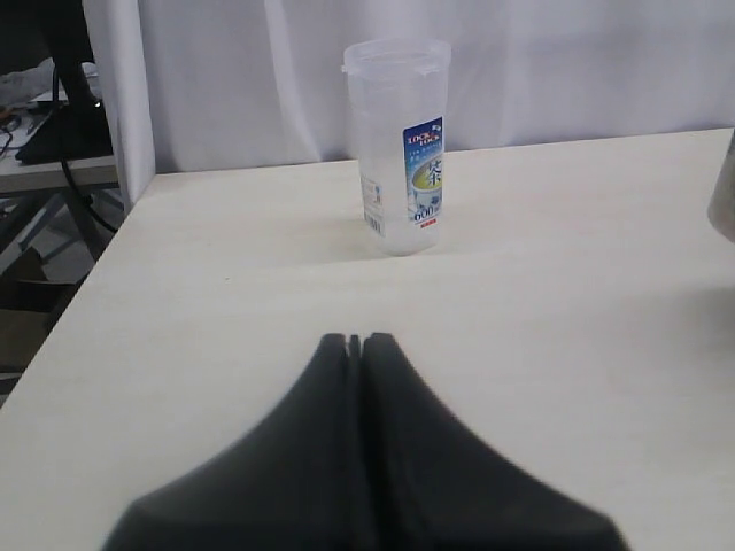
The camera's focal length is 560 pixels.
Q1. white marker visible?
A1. No.

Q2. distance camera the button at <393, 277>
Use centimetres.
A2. I can't find the button in this picture.

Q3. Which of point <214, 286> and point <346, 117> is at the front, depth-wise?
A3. Point <214, 286> is the nearer one.

